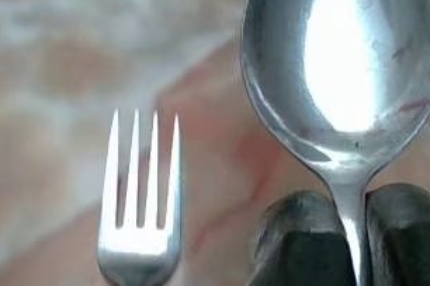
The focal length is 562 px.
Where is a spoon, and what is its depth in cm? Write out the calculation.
Position in the image: (343, 31)
Edges: (251, 98), (411, 141)
Apparent span = √((411 - 251)² + (141 - 98)²) = 166 px
Real span ≈ 3.4 cm
Distance from the camera = focal length · real span / apparent span = 562 · 3.4 / 166 = 11.5 cm
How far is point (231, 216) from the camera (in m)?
0.172
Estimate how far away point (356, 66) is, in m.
0.114
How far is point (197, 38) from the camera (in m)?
0.220
